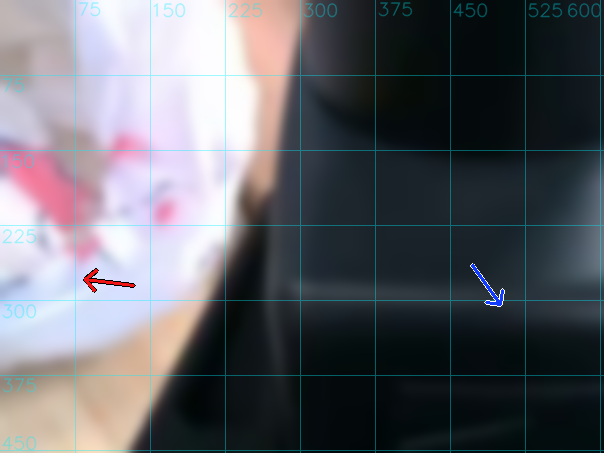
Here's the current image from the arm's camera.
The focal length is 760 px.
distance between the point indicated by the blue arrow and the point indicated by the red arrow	7.2 inches
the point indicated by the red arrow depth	8.7 inches
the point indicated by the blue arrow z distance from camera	2.1 inches
